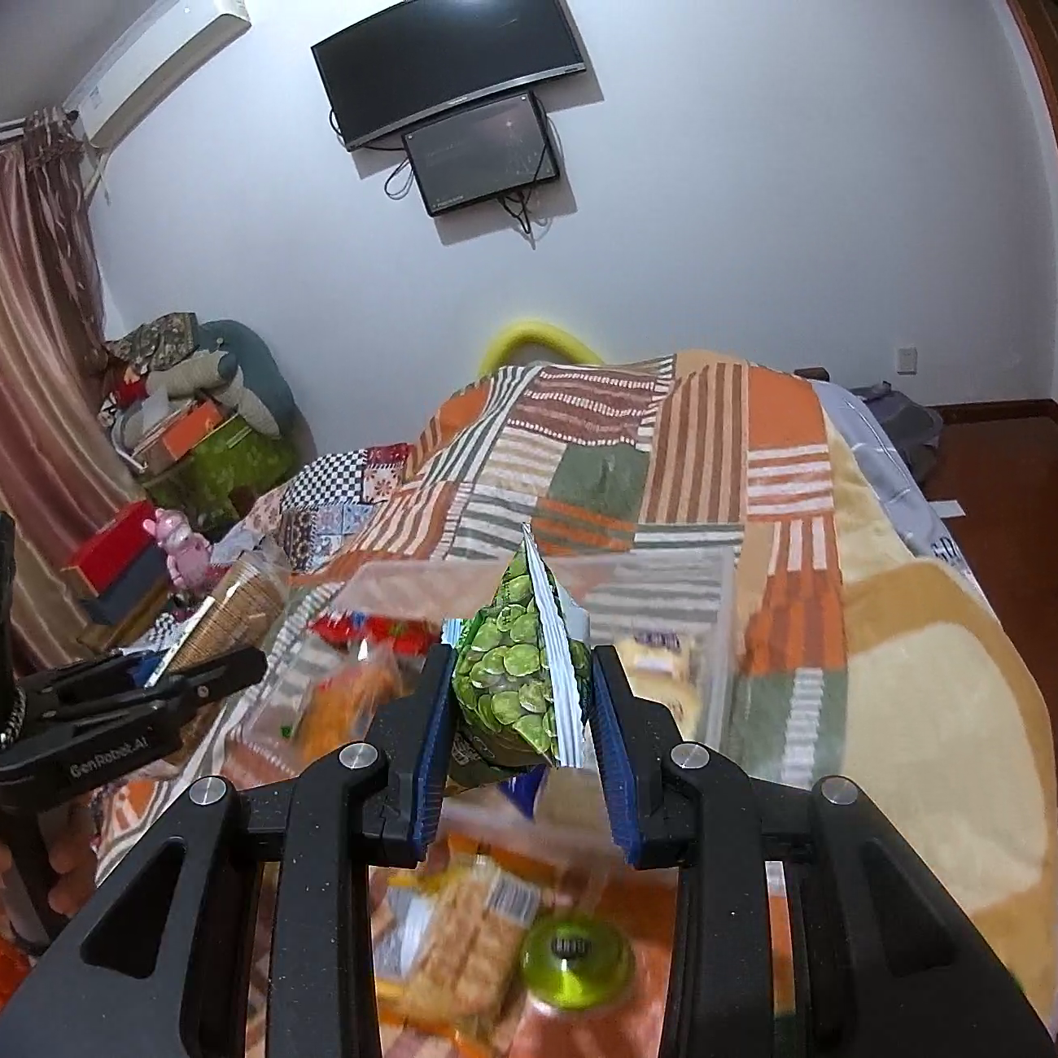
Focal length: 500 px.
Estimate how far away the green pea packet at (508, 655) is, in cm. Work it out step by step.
Physical size ≈ 2.9 cm
Edge pixels: (458, 656), (589, 655)
Apparent size = √((589 - 458)² + (656 - 655)²) = 131 px
Depth = focal length · physical size / apparent size = 500 · 2.9 / 131 = 11.1 cm
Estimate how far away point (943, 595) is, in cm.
22.0
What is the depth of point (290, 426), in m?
1.637
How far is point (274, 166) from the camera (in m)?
1.155
